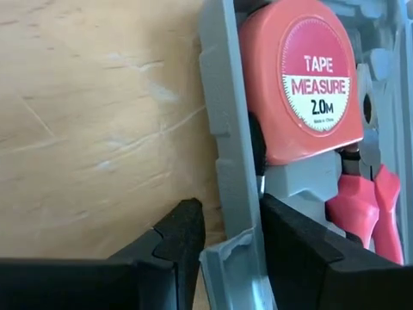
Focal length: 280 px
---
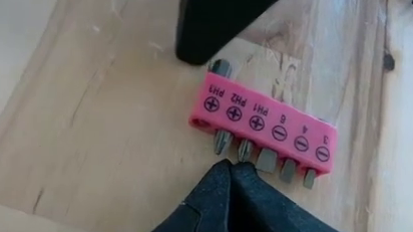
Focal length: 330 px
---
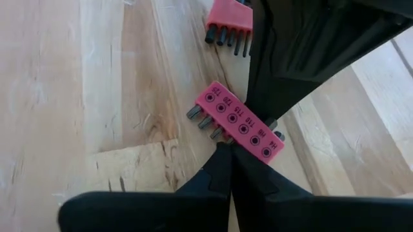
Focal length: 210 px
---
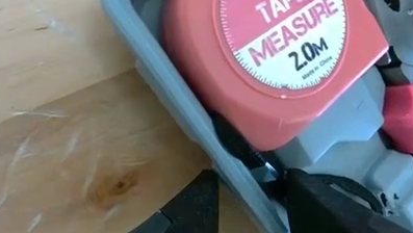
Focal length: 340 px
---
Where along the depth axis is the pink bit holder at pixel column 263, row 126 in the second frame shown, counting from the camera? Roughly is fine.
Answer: around 101 millimeters
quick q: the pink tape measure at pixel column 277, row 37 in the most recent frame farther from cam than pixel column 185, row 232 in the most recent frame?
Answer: yes
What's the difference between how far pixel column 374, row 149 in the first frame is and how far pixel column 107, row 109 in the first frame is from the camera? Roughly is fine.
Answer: around 55 millimeters
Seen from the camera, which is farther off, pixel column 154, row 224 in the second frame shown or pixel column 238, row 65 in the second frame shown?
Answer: pixel column 238, row 65 in the second frame shown
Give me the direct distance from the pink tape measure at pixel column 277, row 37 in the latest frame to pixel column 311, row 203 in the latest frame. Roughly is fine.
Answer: around 42 millimeters
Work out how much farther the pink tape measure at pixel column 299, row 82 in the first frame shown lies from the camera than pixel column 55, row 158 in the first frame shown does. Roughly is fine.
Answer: around 25 millimeters
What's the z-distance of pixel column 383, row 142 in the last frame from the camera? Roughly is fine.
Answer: around 119 millimeters
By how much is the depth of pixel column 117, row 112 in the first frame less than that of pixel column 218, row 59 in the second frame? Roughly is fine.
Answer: 23 millimeters
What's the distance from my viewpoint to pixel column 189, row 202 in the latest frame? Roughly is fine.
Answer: around 77 millimeters
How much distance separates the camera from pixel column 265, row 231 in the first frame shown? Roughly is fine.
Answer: around 91 millimeters
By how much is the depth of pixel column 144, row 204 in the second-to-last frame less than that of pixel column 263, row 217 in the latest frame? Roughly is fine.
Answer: 58 millimeters
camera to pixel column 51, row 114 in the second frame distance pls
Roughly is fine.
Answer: around 95 millimeters
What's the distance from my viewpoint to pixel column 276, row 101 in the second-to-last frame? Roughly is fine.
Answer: around 93 millimeters
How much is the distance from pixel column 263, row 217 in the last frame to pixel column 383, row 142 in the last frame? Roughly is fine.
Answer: around 57 millimeters
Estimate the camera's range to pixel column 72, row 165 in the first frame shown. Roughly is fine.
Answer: around 80 millimeters
